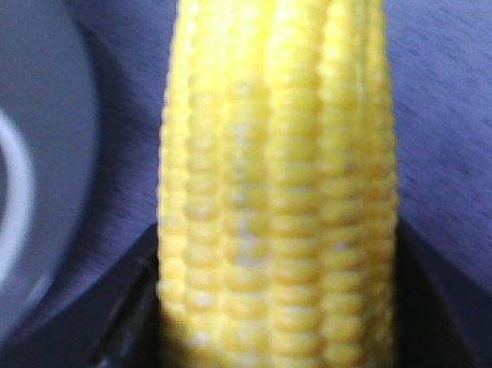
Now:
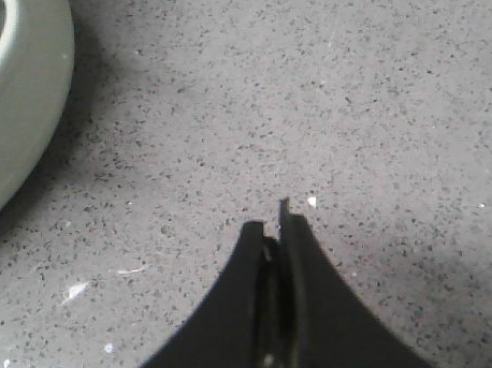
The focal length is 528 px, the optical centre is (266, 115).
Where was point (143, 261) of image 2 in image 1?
hidden
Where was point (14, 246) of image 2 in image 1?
hidden
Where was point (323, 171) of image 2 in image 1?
hidden
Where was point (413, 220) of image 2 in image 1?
hidden
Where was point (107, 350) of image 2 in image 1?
out of view
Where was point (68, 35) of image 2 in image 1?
[85, 105]
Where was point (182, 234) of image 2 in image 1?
hidden
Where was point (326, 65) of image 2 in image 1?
hidden
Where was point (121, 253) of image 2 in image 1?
hidden
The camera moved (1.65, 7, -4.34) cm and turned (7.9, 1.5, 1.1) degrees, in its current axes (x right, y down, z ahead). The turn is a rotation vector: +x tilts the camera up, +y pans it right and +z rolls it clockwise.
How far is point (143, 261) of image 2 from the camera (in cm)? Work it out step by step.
Same point in image 1: hidden, so can't triangulate
Depth by eye ~ 26.1 cm
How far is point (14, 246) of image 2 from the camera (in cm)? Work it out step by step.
Same point in image 1: hidden, so can't triangulate
Depth by eye ~ 26.7 cm
